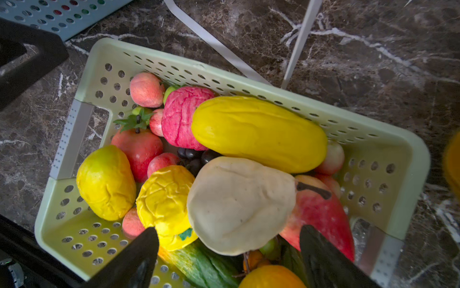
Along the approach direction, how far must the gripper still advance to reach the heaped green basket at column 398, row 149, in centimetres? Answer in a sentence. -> The gripper's remaining advance to be level with the heaped green basket at column 398, row 149 is 3.8 centimetres.
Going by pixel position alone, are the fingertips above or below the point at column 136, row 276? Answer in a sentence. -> The fingertips appear above the point at column 136, row 276 in the picture.
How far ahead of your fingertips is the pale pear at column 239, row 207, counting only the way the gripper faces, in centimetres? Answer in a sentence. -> Projected onto the approach axis, the distance from the fingertips to the pale pear at column 239, row 207 comes to 1.2 centimetres.
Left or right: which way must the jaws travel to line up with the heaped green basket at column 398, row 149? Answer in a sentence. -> The heaped green basket at column 398, row 149 is positioned to the gripper's right.
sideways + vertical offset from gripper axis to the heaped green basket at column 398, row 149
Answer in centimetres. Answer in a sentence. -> The sideways and vertical offset from the gripper's axis to the heaped green basket at column 398, row 149 is 12.2 centimetres right and 3.2 centimetres up.
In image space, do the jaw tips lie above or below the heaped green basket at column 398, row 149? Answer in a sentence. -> The jaw tips appear below the heaped green basket at column 398, row 149 in the image.
